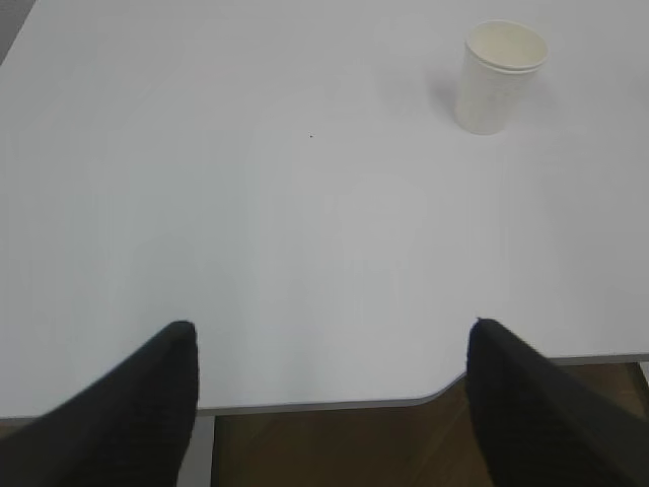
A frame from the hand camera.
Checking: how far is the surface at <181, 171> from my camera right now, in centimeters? 46.4 cm
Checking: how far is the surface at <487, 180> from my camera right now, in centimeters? 47.1 cm
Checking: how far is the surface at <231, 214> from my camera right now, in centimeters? 43.6 cm
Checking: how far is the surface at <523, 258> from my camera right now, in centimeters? 41.8 cm
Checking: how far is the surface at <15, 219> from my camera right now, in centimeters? 42.6 cm
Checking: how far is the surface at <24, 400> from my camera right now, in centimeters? 33.8 cm
